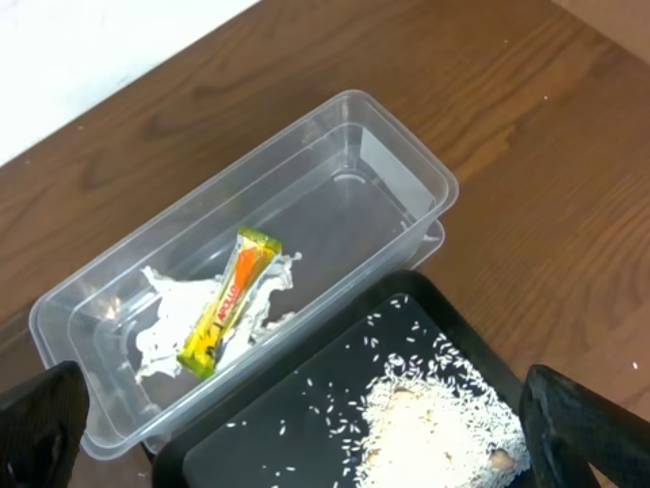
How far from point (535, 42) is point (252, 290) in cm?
42.3

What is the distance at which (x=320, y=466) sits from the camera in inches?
13.96

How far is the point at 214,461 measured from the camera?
14.24 inches

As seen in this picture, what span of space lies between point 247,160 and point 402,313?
0.19 meters

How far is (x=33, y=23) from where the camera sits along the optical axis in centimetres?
40.8

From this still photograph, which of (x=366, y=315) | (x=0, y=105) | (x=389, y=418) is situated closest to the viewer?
(x=389, y=418)

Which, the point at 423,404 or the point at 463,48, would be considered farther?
the point at 463,48

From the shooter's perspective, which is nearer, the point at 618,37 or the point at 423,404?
the point at 423,404

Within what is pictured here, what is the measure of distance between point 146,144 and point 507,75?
16.15 inches

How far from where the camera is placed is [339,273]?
1.352 feet

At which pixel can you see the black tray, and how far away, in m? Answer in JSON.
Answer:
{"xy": [274, 434], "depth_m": 0.367}

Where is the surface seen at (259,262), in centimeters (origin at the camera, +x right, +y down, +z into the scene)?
(-6.0, 1.6, 39.4)

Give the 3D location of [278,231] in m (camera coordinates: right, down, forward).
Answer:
(-0.047, -0.013, 0.432)

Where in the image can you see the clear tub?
(412, 143)

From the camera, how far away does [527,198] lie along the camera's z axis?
0.44 metres

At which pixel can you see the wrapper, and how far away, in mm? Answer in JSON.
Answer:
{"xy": [229, 304], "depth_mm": 383}

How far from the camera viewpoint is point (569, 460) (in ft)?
0.27

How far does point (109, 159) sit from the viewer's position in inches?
19.11

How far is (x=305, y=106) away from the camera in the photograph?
1.626 feet

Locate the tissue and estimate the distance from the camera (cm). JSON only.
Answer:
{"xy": [161, 344], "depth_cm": 38.8}

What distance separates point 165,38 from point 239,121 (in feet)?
0.47
